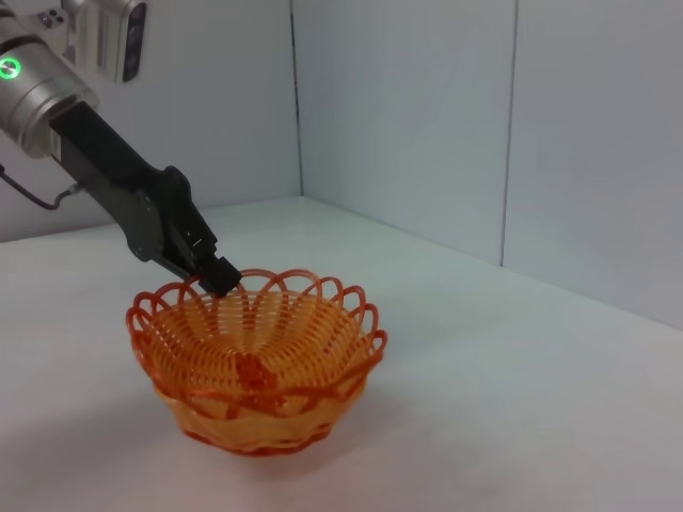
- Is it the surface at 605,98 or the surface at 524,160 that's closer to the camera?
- the surface at 605,98
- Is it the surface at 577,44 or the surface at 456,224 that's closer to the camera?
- the surface at 577,44
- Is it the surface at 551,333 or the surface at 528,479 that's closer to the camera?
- the surface at 528,479
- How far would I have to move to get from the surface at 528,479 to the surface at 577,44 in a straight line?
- 339 millimeters
